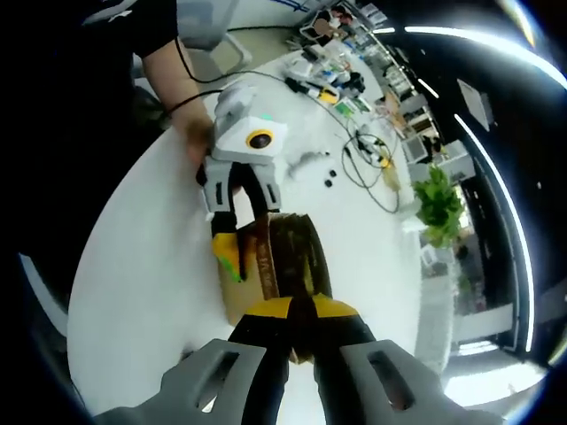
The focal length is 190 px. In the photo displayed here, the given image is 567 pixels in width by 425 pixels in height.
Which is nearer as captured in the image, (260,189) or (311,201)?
(260,189)

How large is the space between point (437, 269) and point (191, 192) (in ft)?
10.16

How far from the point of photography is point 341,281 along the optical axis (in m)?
0.40

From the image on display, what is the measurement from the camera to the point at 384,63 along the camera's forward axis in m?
4.01

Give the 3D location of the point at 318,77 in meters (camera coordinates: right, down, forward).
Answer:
(0.076, -0.507, 0.573)

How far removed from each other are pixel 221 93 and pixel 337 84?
685 mm

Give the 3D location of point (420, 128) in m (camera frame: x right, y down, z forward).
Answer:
(3.830, -2.624, 4.581)

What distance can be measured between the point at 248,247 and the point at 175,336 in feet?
0.57

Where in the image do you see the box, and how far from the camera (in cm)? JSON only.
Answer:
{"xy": [288, 252], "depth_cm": 13.2}

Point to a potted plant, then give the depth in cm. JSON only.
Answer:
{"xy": [438, 198], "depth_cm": 60.0}

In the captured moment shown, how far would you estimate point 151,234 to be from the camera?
18.8cm

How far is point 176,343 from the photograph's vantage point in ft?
0.53

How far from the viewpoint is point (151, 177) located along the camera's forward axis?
0.20m

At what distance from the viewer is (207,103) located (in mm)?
294

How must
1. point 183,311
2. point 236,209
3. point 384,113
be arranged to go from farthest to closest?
point 384,113, point 236,209, point 183,311

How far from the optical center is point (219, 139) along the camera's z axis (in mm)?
164

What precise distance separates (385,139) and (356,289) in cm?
99.2

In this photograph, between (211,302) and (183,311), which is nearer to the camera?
(183,311)

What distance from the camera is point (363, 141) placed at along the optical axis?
70.1cm
